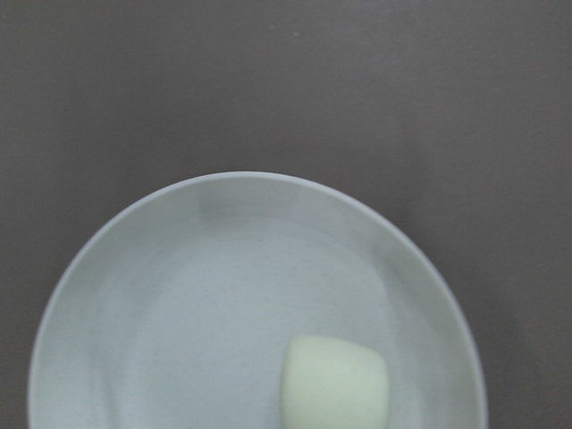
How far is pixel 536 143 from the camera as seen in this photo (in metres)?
0.21

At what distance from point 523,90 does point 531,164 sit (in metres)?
0.04

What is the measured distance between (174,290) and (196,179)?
0.06 m

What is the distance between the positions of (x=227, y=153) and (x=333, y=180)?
5.9 cm

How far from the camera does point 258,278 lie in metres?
0.21

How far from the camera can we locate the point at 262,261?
8.14 inches

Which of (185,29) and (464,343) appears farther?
(185,29)

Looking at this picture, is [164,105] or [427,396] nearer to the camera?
[427,396]

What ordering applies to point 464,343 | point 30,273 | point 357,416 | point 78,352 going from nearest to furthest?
1. point 357,416
2. point 464,343
3. point 78,352
4. point 30,273

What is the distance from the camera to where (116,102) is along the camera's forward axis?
235 mm

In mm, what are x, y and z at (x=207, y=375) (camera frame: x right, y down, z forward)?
(-39, 80, 204)

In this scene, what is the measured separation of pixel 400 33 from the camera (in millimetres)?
223

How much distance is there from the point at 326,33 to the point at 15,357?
0.796 ft

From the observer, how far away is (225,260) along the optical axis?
0.685ft

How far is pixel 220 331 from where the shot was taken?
206 mm

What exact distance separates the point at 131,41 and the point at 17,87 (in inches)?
2.91

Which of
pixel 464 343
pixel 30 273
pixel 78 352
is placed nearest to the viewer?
pixel 464 343

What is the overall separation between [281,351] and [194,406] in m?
0.05

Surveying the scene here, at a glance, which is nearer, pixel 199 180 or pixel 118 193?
pixel 199 180

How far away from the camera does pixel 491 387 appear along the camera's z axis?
19.3 centimetres

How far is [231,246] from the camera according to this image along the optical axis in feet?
0.68

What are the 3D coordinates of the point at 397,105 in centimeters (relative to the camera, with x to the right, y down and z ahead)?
(5.8, -5.7, 21.7)

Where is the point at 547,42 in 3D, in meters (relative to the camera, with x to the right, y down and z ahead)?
(0.135, -0.089, 0.213)
